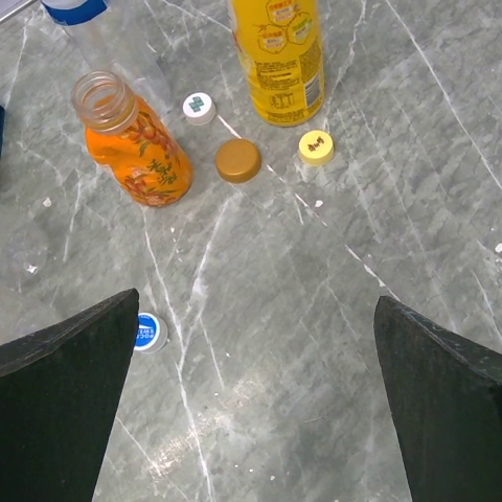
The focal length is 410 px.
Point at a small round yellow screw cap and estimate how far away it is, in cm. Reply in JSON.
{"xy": [317, 145], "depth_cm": 35.1}
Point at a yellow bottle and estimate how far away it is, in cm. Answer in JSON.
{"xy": [277, 31], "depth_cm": 28.4}
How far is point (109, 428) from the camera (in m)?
0.124
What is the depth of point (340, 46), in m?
0.400
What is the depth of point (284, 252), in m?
0.333
